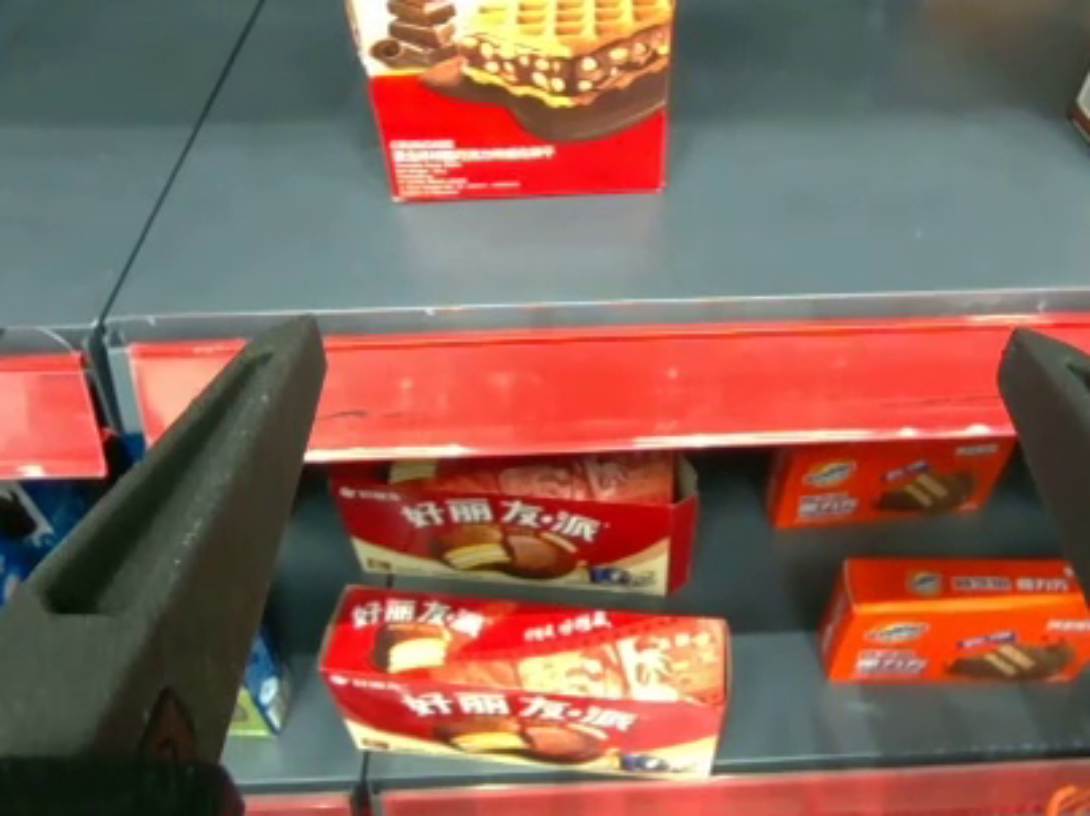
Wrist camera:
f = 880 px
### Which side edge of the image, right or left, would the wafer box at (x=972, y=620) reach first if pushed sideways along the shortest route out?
right

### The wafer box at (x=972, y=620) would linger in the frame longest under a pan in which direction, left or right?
right

